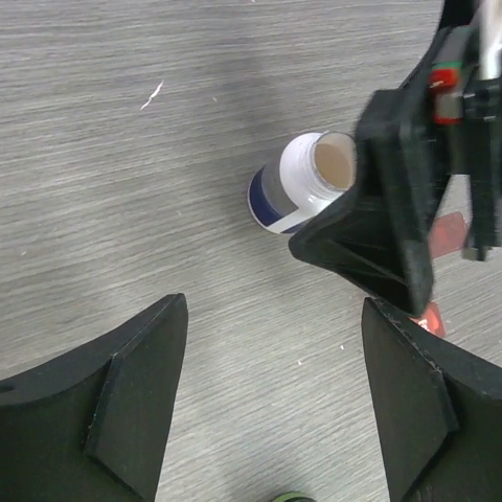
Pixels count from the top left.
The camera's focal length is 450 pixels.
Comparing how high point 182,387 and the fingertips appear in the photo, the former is lower.
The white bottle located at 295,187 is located 5 inches from the end effector's fingertips.
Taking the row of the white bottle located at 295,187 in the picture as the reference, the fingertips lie below it.
